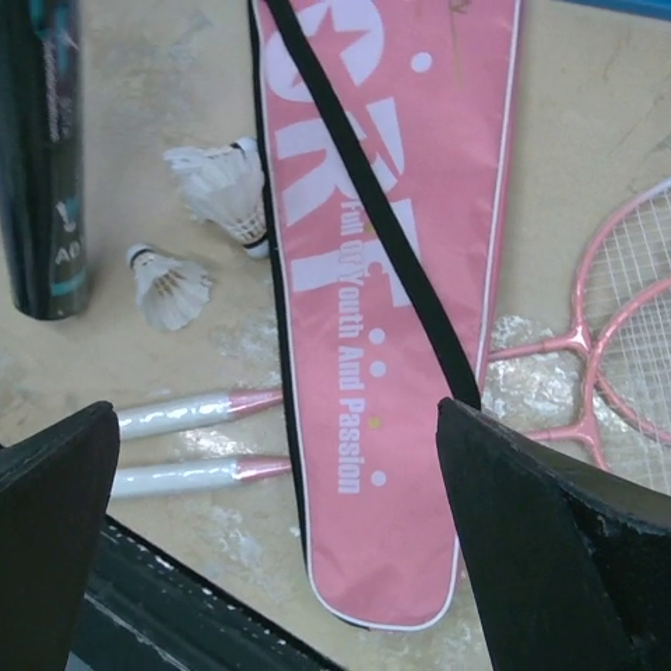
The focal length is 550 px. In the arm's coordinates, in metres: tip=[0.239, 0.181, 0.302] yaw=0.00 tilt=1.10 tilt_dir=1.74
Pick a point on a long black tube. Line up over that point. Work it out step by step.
Long black tube: pixel (23, 41)
Where the gripper would land: (392, 435)
Offset right in the picture ~ -0.176 m
Offset up in the picture ~ 0.217 m
Picture right, in the arm's axes = (cos(yaw), sin(yaw)) = (cos(0.00), sin(0.00)) = (1.000, 0.000)
Picture up, in the arm's axes = (-sin(yaw), cos(yaw)) = (0.000, 1.000)
Move = offset right * picture right + offset up * picture up = -0.176 * (1.000, 0.000) + 0.217 * (0.000, 1.000) = (-0.176, 0.217) m
Goal = tip + move = (0.239, 0.181) + (-0.176, 0.217) = (0.063, 0.398) m
Length of the move = sqrt((-0.176)**2 + 0.217**2) = 0.279 m
Lined up before moving (within 0.02 m)? 0.279 >= 0.02, so no
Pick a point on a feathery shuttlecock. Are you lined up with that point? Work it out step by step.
Feathery shuttlecock: pixel (236, 208)
Where the gripper would land: (392, 435)
Offset right in the picture ~ -0.105 m
Offset up in the picture ~ 0.168 m
Picture right, in the arm's axes = (cos(yaw), sin(yaw)) = (cos(0.00), sin(0.00)) = (1.000, 0.000)
Picture up, in the arm's axes = (-sin(yaw), cos(yaw)) = (0.000, 1.000)
Move = offset right * picture right + offset up * picture up = -0.105 * (1.000, 0.000) + 0.168 * (0.000, 1.000) = (-0.105, 0.168) m
Goal = tip + move = (0.239, 0.181) + (-0.105, 0.168) = (0.134, 0.349) m
Length of the move = sqrt((-0.105)**2 + 0.168**2) = 0.198 m
Lined up (within 0.02 m)? 0.198 >= 0.02, so no
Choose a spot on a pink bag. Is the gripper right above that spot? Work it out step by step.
Pink bag: pixel (417, 70)
Where the gripper would land: (392, 435)
Offset right in the picture ~ 0.031 m
Offset up in the picture ~ 0.281 m
Picture right, in the arm's axes = (cos(yaw), sin(yaw)) = (cos(0.00), sin(0.00)) = (1.000, 0.000)
Picture up, in the arm's axes = (-sin(yaw), cos(yaw)) = (0.000, 1.000)
Move = offset right * picture right + offset up * picture up = 0.031 * (1.000, 0.000) + 0.281 * (0.000, 1.000) = (0.031, 0.281) m
Goal = tip + move = (0.239, 0.181) + (0.031, 0.281) = (0.270, 0.462) m
Length of the move = sqrt(0.031**2 + 0.281**2) = 0.283 m
Lined up (within 0.02 m)? 0.283 >= 0.02, so no
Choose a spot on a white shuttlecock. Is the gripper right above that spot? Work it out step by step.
White shuttlecock: pixel (153, 269)
Where the gripper would land: (392, 435)
Offset right in the picture ~ -0.184 m
Offset up in the picture ~ 0.134 m
Picture right, in the arm's axes = (cos(yaw), sin(yaw)) = (cos(0.00), sin(0.00)) = (1.000, 0.000)
Picture up, in the arm's axes = (-sin(yaw), cos(yaw)) = (0.000, 1.000)
Move = offset right * picture right + offset up * picture up = -0.184 * (1.000, 0.000) + 0.134 * (0.000, 1.000) = (-0.184, 0.134) m
Goal = tip + move = (0.239, 0.181) + (-0.184, 0.134) = (0.055, 0.315) m
Length of the move = sqrt((-0.184)**2 + 0.134**2) = 0.228 m
Lined up (within 0.02 m)? 0.228 >= 0.02, so no
